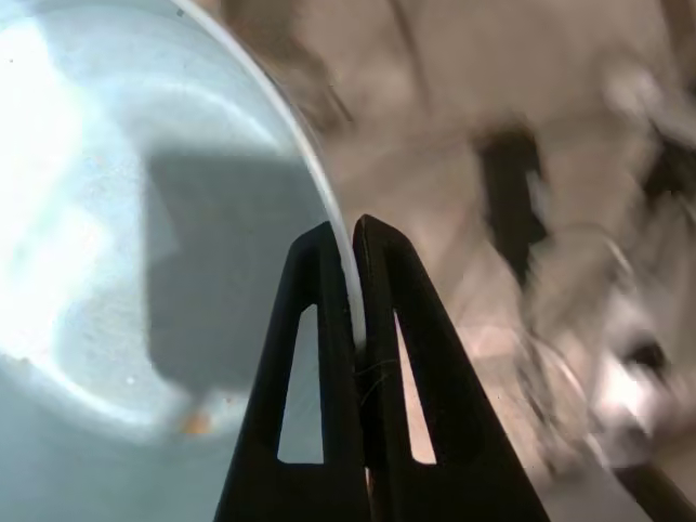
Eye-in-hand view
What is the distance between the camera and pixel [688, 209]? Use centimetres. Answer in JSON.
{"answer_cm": 73.3}
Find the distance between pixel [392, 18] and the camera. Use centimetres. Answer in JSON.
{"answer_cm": 56.6}
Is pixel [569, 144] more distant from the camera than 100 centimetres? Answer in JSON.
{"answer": false}
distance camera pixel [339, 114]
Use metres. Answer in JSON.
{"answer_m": 0.588}
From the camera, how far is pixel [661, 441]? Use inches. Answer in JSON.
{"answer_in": 30.3}
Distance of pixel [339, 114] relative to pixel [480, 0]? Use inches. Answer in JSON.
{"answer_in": 5.7}
